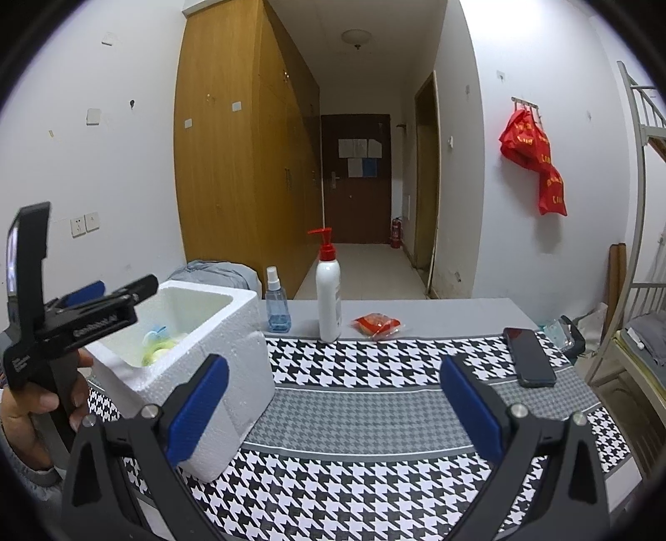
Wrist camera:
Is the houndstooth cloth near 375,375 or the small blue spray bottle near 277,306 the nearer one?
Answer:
the houndstooth cloth
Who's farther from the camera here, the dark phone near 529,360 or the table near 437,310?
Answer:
the table
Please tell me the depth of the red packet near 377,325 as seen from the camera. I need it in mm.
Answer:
465 millimetres
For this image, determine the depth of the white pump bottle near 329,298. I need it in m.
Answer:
0.425 metres
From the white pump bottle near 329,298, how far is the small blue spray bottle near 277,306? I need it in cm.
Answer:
11.6 centimetres
